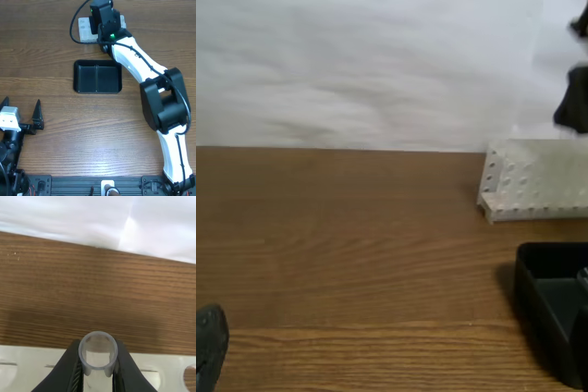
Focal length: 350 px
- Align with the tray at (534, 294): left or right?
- Right.
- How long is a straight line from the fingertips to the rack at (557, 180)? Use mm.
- 405 mm.
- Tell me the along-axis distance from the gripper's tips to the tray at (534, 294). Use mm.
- 174 mm.
